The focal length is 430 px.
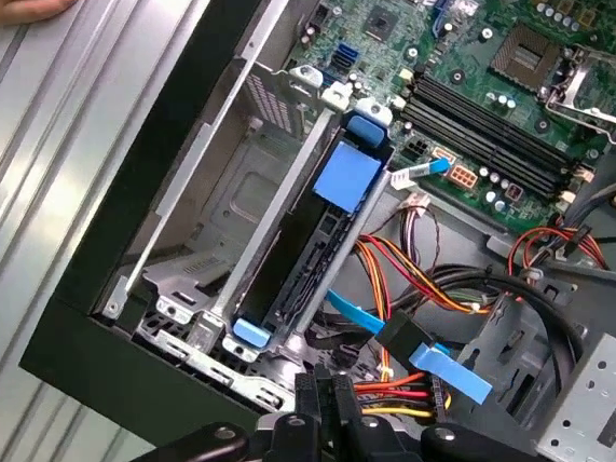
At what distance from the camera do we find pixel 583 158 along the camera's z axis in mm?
322

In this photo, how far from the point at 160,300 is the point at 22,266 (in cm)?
24.0

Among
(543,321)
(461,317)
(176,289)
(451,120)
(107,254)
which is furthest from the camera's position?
(461,317)

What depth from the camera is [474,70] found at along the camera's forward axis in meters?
0.33

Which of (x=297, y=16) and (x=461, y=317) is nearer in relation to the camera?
(x=297, y=16)

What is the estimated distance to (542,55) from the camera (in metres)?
0.32

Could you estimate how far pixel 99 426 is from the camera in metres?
0.36

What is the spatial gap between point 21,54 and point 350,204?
0.33 meters

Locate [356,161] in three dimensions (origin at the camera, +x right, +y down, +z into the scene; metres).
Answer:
(0.021, -0.031, 0.190)

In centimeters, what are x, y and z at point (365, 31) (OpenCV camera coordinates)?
(4.4, -15.2, 32.5)

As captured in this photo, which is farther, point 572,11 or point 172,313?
point 572,11

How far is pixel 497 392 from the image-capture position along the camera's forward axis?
0.29 metres

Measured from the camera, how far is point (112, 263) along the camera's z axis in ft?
0.58

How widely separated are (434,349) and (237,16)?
153 millimetres

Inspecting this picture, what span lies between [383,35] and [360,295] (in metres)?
0.20

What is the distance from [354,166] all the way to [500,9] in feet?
0.76

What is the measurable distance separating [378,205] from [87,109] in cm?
25.3

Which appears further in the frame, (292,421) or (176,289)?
(176,289)

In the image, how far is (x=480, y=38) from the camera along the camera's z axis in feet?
1.06

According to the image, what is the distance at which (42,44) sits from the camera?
0.35 m

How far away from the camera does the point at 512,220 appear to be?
12.98 inches

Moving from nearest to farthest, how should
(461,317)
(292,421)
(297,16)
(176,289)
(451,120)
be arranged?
(292,421)
(176,289)
(297,16)
(451,120)
(461,317)

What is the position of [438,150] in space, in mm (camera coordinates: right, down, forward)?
(98, -60, 322)
